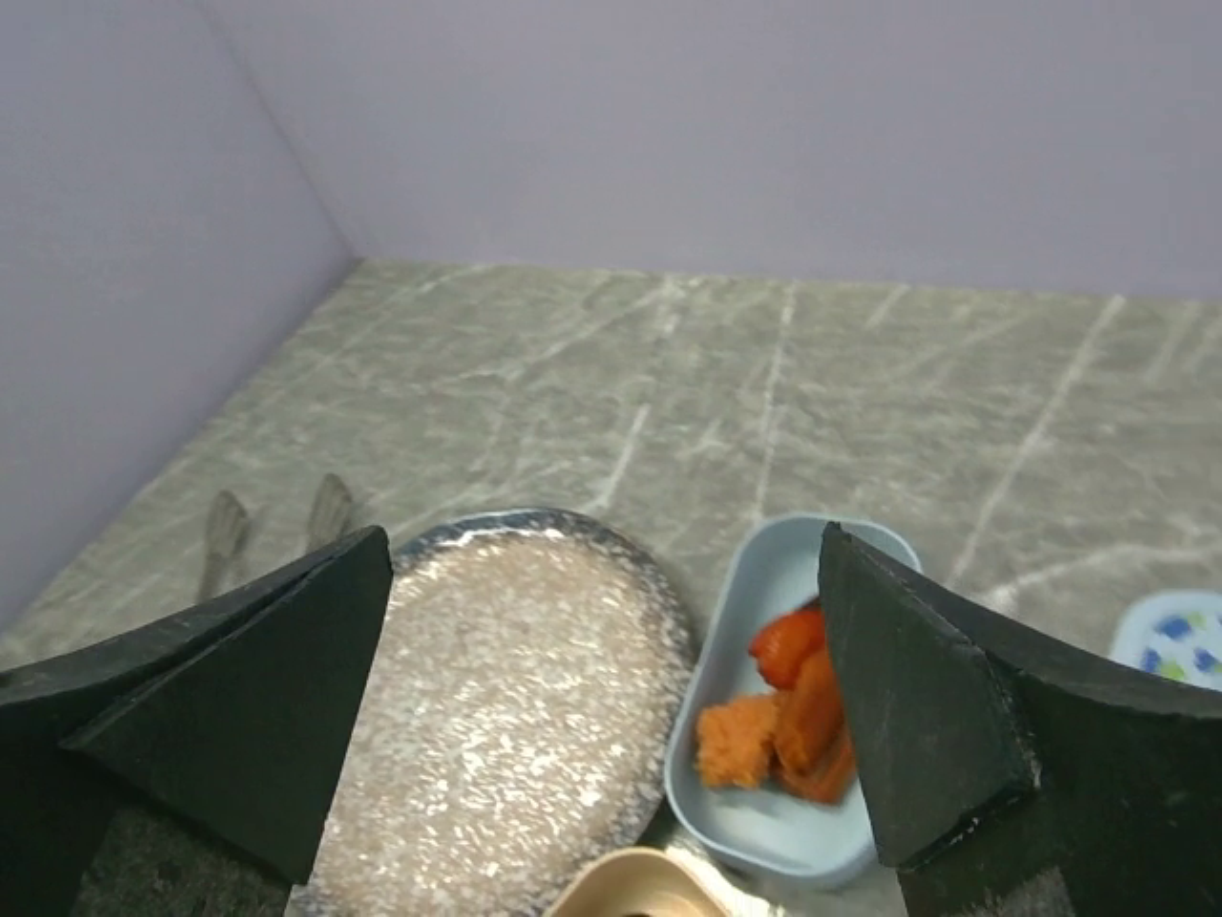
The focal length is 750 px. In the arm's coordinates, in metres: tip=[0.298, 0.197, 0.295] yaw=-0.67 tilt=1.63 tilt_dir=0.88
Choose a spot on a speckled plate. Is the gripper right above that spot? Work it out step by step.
Speckled plate: pixel (531, 667)
Where the gripper would land: (782, 883)
Gap right in the image ~ -0.138 m
Gap up in the image ~ 0.133 m
Image right, in the arm's axes = (cos(yaw), sin(yaw)) = (cos(-0.67), sin(-0.67)) = (0.784, -0.621)
Image up, in the arm's axes = (-sin(yaw), cos(yaw)) = (0.621, 0.784)
Move = gap right * image right + gap up * image up = -0.138 * (0.784, -0.621) + 0.133 * (0.621, 0.784) = (-0.026, 0.190) m
Target = tip + move = (0.298, 0.197) + (-0.026, 0.190) = (0.272, 0.387) m
Length of the move = sqrt((-0.026)**2 + 0.190**2) = 0.192 m
Lined up (within 0.02 m)? 0.192 >= 0.02, so no
